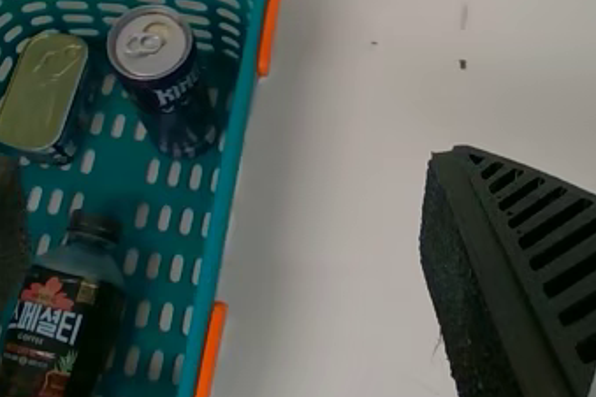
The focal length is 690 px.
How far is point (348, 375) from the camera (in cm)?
37.0
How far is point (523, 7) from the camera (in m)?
0.455
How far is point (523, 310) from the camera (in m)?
0.082
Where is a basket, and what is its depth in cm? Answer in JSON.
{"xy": [210, 288], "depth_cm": 32.7}
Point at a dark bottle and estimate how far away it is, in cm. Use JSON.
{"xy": [60, 341], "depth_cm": 45.2}
